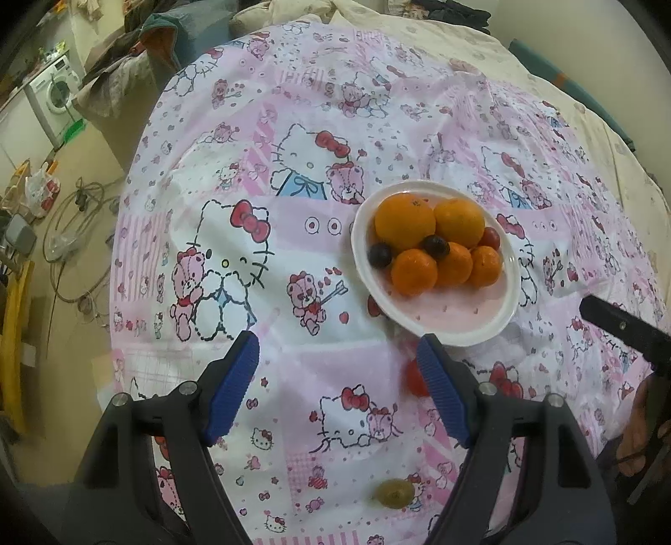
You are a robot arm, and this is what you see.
1. What's the z-distance of pixel 309,120 from the camera?
Approx. 12.6 inches.
2. What's the z-distance of the cloth located at 294,235 from the camera?
Approx. 9.3 inches.
3. What's the z-distance of pixel 269,263 from the camera?
Approx. 8.5 inches.
4. What's the z-distance of pixel 501,336 from the camera?
Approx. 8.9 inches.
5. What's the z-distance of pixel 364,359 from the camera?
Approx. 8.0 inches.
6. What's the z-distance of pixel 300,99 from the camera?
Approx. 12.7 inches.
7. Is pixel 128,242 less than 20 inches away from where the picture was taken? Answer yes or no.
Yes.
